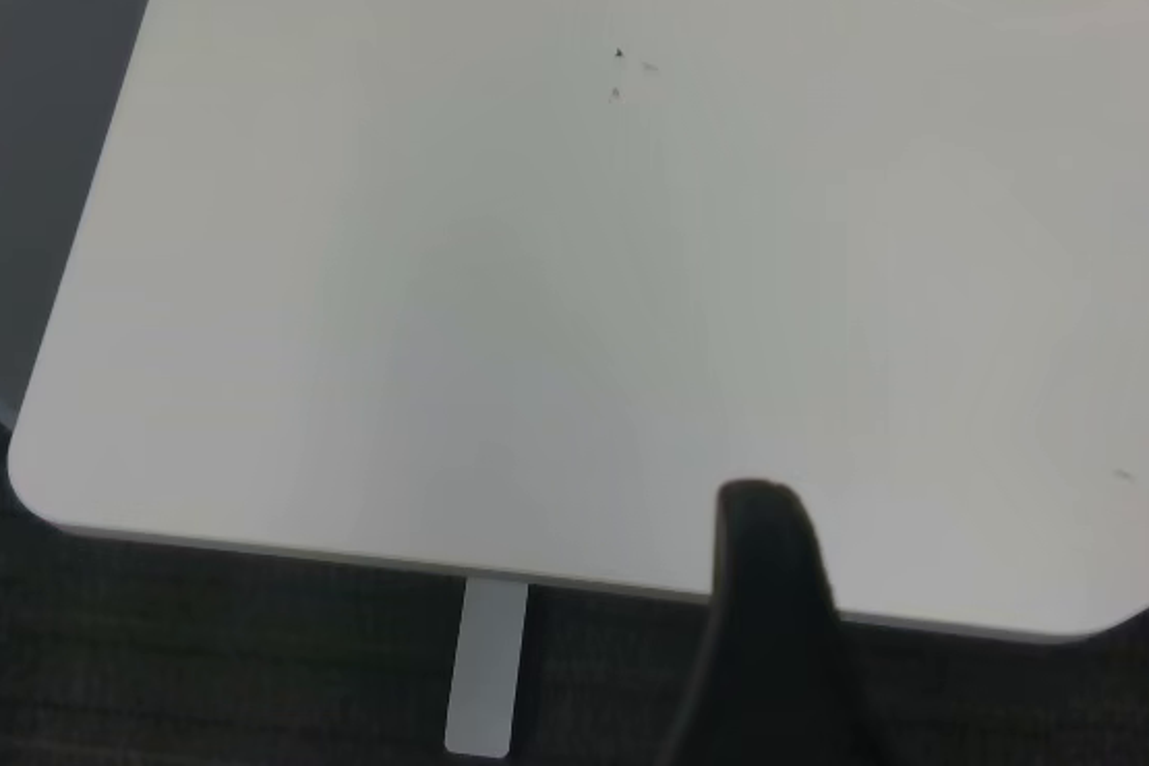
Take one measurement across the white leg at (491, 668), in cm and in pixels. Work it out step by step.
Real size ≈ 6.1 cm
Edge pixels: (457, 664), (516, 671)
Apparent size = √((516 - 457)² + (671 - 664)²) = 59 px
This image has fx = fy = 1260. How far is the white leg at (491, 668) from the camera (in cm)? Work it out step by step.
Distance = focal length × real size / apparent size = 1260 × 6.1 / 59 = 130.3 cm
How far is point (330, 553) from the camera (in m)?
0.49
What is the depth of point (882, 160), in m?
0.56
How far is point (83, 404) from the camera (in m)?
0.52
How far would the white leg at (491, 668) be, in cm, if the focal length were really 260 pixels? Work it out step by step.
Distance = focal length × real size / apparent size = 260 × 6.1 / 59 = 26.9 cm
